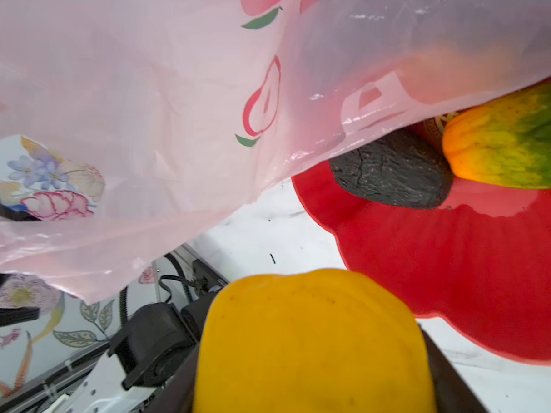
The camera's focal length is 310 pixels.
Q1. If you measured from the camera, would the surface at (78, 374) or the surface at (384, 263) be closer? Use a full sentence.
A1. Looking at the surface at (78, 374) and the surface at (384, 263), the camera sits closer to the surface at (384, 263).

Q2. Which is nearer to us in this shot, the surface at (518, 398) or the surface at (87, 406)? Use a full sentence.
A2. Of the surface at (87, 406) and the surface at (518, 398), the one nearer the lens is the surface at (518, 398).

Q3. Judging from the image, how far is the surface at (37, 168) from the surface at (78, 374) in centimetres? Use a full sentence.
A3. The estimated distance from the surface at (78, 374) to the surface at (37, 168) is 39.4 centimeters.

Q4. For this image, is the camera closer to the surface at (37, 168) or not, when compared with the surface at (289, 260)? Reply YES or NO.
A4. NO.

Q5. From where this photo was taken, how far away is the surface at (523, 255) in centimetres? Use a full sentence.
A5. The surface at (523, 255) appears at a camera distance of 16.5 centimeters.

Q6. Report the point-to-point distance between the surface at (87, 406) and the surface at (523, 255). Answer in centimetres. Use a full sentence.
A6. The surface at (87, 406) and the surface at (523, 255) are 47.8 centimeters apart.

